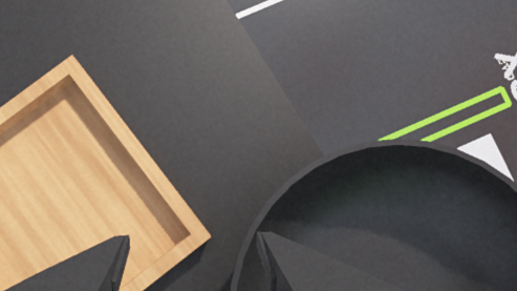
the bowl near (412, 230) horizontal offset from tool tip: 4.9 inches to the right
the tray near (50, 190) horizontal offset from tool tip: 3.2 inches to the left
the bowl near (412, 230) ahead of fingertips along the gripper's pointing direction: 3.3 inches
finger alignment to the spot at (87, 157): 2.4 inches to the left, 0.1 inches up
L/R of the spot at (54, 8) w.r.t. gripper: Left
Wrist image vertical direction from the gripper axis for the spot at (54, 8): Up
